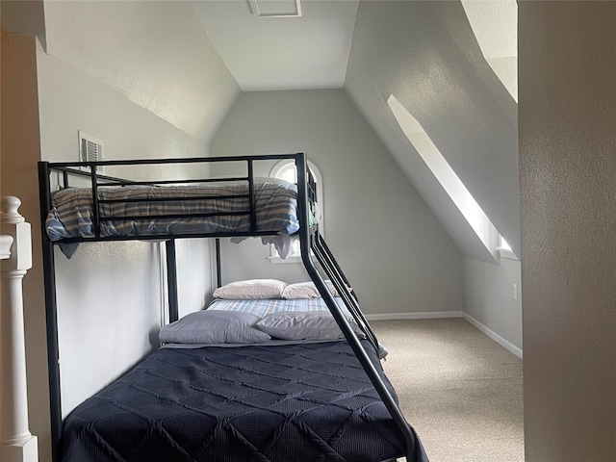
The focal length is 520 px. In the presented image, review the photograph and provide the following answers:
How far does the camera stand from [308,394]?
7.24 feet

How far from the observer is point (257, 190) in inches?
80.8

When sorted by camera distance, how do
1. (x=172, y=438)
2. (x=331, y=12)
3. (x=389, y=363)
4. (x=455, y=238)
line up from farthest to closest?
(x=455, y=238), (x=389, y=363), (x=331, y=12), (x=172, y=438)

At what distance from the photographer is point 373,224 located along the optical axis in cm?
554

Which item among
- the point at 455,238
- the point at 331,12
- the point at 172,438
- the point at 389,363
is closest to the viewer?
the point at 172,438

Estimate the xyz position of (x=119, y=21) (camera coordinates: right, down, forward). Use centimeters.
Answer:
(-87, -97, 240)

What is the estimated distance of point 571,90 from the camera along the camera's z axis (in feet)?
3.92

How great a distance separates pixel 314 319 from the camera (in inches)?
128

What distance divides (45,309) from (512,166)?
2339mm

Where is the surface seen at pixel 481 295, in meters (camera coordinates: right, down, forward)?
(1.64, 0.61, 4.88)

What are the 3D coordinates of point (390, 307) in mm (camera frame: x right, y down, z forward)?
(885, 823, 5566)

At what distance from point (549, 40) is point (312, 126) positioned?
14.0 feet

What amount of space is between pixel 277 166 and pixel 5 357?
4502 mm

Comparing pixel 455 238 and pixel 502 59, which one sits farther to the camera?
pixel 455 238

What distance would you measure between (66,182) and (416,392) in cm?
238

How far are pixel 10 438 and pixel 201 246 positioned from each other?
3709mm

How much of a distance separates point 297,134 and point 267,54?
1446mm

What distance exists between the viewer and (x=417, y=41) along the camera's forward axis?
2705 mm

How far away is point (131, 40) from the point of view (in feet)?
8.52

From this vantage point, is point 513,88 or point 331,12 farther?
point 331,12

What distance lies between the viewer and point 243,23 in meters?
3.40

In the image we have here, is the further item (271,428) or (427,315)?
(427,315)

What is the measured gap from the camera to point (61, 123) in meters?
2.15
